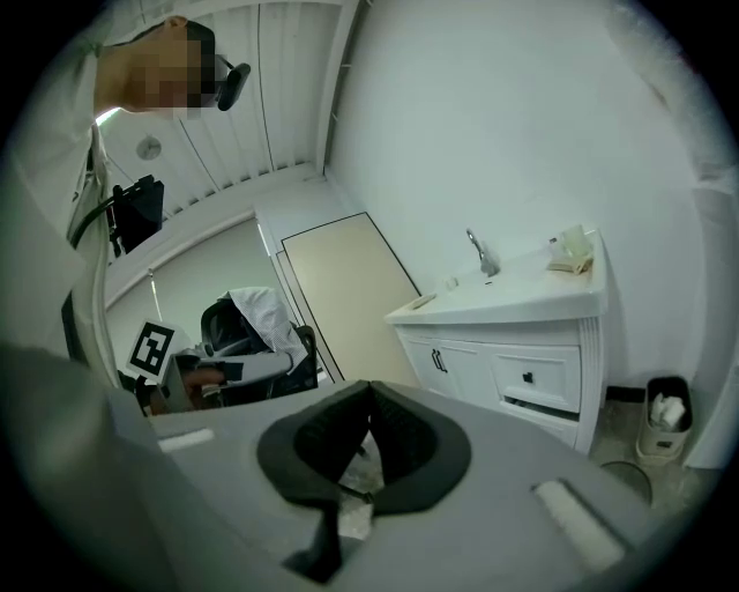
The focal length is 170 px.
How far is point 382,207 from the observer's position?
4.756 ft

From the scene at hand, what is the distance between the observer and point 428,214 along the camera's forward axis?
1.045 m

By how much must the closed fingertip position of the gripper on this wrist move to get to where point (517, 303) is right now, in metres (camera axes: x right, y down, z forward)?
(0.327, -0.032, 0.208)

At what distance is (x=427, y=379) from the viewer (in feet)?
3.189

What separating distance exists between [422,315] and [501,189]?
2.190 ft

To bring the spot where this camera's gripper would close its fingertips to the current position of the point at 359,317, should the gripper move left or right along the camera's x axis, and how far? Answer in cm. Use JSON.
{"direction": "left", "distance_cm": 8.3}

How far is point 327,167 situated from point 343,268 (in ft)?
5.381

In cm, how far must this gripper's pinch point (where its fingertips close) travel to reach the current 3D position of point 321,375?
196.8

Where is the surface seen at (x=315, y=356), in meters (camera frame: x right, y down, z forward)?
(-0.245, 0.277, 0.729)

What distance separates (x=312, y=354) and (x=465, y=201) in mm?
1059

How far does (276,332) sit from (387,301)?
104.3cm

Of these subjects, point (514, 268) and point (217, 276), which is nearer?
point (514, 268)

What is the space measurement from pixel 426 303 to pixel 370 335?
52.8cm

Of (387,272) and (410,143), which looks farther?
(387,272)

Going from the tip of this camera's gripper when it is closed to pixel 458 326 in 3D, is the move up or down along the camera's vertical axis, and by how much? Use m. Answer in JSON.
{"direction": "down", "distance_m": 0.061}

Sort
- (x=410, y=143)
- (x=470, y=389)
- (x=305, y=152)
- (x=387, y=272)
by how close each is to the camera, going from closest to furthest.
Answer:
(x=470, y=389)
(x=410, y=143)
(x=387, y=272)
(x=305, y=152)

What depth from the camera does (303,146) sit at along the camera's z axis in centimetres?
170.4

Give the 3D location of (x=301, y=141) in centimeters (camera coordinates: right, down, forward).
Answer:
(-83.7, -184.4, 162.8)

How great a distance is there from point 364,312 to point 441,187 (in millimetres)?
1017

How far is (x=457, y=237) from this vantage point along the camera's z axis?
3.068ft

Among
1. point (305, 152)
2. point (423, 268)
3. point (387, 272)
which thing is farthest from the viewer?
point (305, 152)

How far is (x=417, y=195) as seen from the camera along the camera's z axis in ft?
3.463

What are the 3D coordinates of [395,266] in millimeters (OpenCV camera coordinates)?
(220, -250, 1556)

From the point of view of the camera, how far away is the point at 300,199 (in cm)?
197.8

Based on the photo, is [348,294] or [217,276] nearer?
[348,294]

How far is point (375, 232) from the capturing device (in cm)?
165.6

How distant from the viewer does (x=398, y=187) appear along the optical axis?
116.2cm
